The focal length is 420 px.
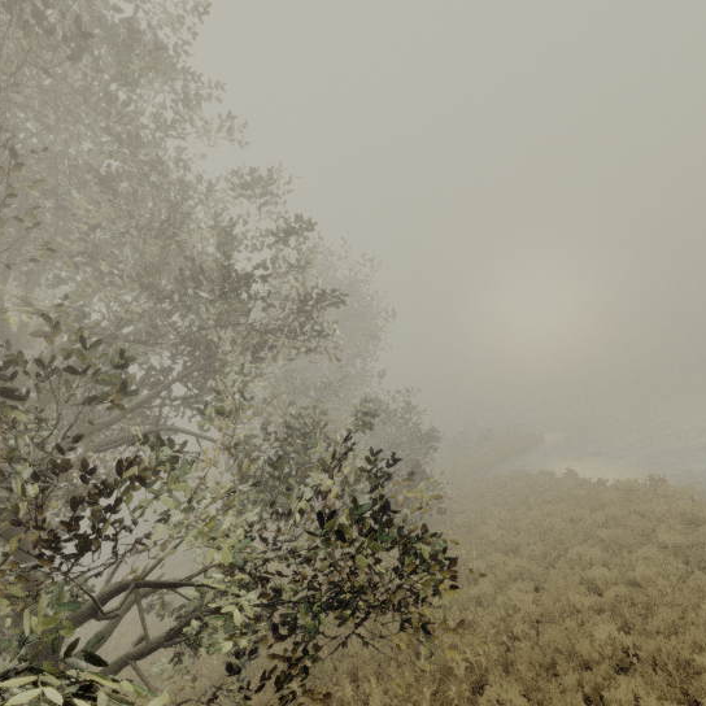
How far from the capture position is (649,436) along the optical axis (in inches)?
1028

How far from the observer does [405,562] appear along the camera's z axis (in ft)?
18.6

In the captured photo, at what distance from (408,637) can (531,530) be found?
11.0 metres

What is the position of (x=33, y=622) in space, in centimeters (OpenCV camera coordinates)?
(-264, 222, 315)

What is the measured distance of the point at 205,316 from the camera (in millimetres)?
7939

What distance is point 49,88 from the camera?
6656 mm

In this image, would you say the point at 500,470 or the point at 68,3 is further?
the point at 500,470

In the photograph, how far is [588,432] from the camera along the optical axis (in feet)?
113

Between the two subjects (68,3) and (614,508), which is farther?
(614,508)

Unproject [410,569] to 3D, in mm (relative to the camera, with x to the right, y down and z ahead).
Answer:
(768, 2944, 5539)

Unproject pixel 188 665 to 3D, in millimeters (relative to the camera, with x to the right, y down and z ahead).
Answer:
(-5018, 9532, 11877)

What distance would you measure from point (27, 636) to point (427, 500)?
4942 millimetres

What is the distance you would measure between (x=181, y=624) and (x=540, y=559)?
9.72m

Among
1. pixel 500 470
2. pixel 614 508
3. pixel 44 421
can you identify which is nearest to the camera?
pixel 44 421

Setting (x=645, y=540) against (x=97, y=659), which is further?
(x=645, y=540)

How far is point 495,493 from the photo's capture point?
2124cm

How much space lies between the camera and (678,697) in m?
5.94

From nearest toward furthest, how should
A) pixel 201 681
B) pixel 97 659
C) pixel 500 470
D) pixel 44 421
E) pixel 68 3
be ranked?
pixel 97 659 < pixel 44 421 < pixel 68 3 < pixel 201 681 < pixel 500 470

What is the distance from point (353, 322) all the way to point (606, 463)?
595 inches

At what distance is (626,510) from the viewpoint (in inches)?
527

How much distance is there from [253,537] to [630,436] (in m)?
29.9

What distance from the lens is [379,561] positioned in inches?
218
